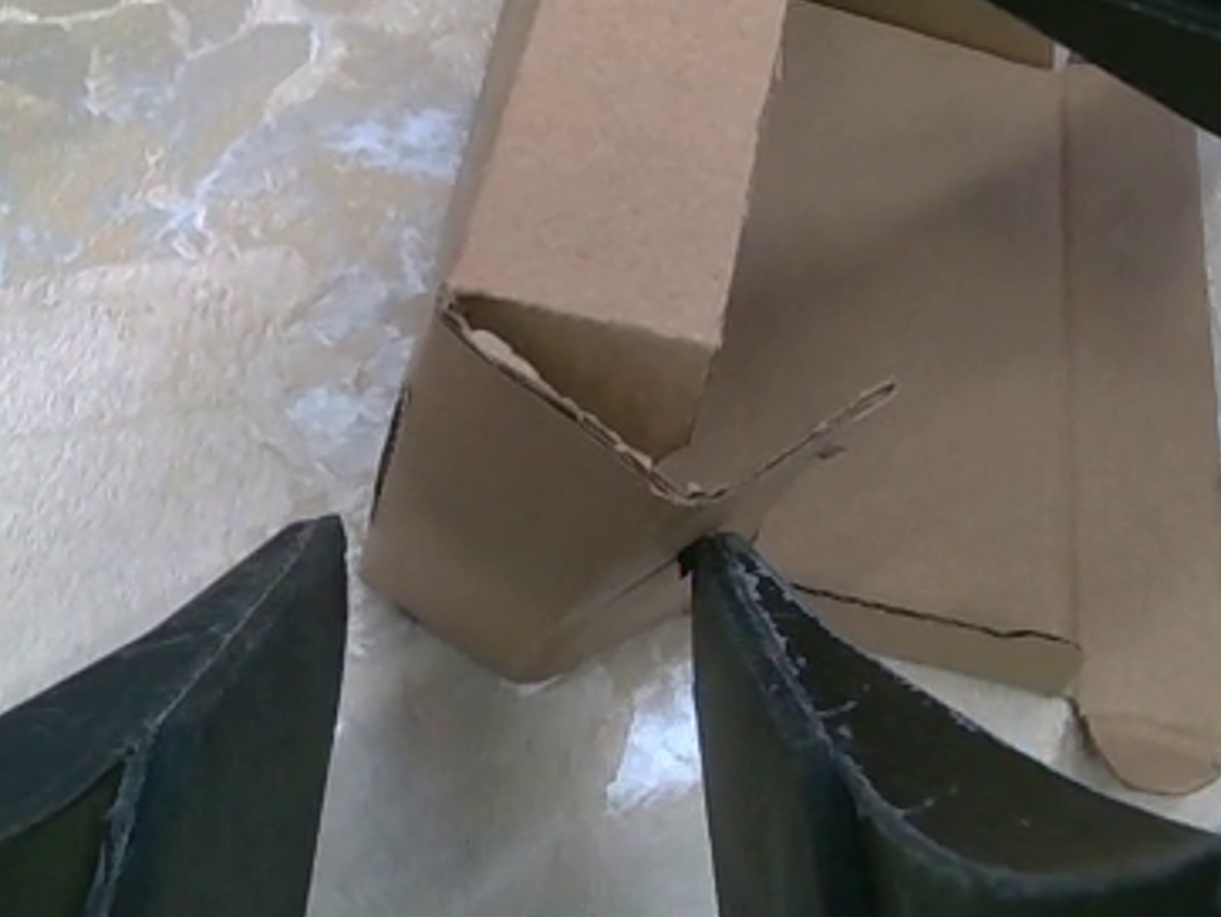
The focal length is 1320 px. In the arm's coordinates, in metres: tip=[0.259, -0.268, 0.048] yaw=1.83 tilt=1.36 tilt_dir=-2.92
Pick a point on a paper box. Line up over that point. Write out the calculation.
Paper box: at (629, 99)
Spot straight below the gripper: (519, 561)
Offset right in the picture ≈ 0.002 m
Offset up in the picture ≈ 0.024 m
Picture right, in the arm's axes = (cos(yaw), sin(yaw)) = (cos(1.83), sin(1.83)) = (-0.256, 0.967)
Picture up, in the arm's axes = (-sin(yaw), cos(yaw)) = (-0.967, -0.256)
Move = offset right × picture right + offset up × picture up = 0.002 × (-0.256, 0.967) + 0.024 × (-0.967, -0.256) = (-0.024, -0.004) m
Target = tip + move = (0.259, -0.268) + (-0.024, -0.004) = (0.235, -0.272) m
Distance to move = √((-0.024)² + (-0.004)²) = 0.024 m
Lined up already (within 0.02 m)? 0.024 ≥ 0.02, so no
